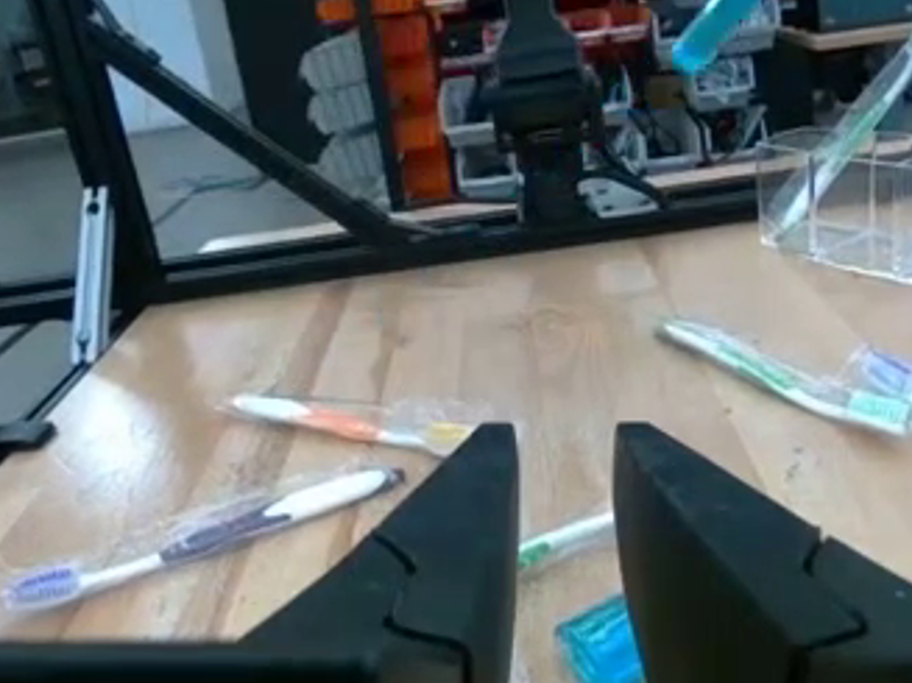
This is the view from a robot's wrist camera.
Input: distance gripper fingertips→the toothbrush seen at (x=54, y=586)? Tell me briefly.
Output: It's 36.5 cm.
